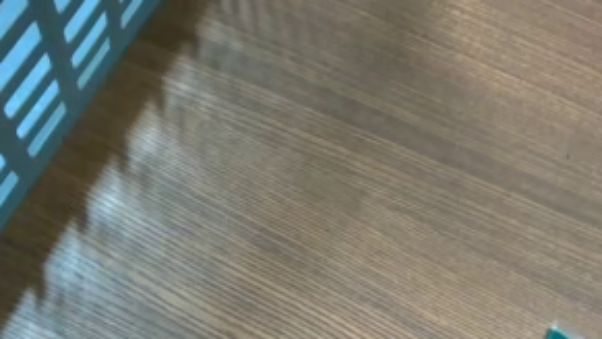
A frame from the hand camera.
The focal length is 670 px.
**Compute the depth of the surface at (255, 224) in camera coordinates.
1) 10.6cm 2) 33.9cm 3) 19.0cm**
2

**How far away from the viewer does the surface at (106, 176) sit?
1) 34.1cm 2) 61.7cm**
1

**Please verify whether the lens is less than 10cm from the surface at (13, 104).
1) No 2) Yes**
1

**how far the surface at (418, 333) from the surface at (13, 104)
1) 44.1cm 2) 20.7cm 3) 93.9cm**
2

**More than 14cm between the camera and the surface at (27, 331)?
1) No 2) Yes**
2

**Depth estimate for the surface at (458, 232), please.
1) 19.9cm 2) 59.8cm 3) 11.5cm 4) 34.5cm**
4

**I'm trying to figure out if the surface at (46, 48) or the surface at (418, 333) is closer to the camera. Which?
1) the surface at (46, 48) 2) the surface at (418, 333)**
1

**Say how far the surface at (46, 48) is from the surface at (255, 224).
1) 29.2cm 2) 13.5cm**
2

